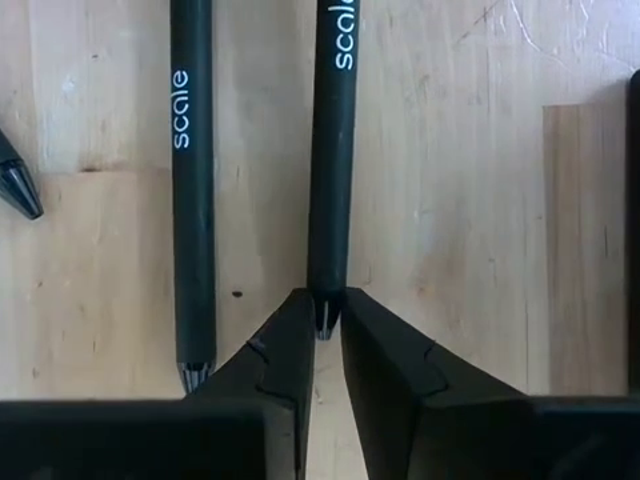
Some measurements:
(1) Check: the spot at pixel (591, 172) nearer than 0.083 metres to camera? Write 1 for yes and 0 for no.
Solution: 0
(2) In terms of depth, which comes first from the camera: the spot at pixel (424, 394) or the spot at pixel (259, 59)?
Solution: The spot at pixel (424, 394), it seems.
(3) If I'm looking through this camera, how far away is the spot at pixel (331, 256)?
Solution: Around 0.103 metres.
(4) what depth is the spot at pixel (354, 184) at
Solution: Roughly 0.113 metres from the viewpoint.
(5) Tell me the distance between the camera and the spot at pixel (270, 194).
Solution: Estimated at 0.111 metres.
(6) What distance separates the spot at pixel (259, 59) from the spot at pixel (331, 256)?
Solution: Around 0.053 metres.
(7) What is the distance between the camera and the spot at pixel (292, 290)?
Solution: It's 0.103 metres away.
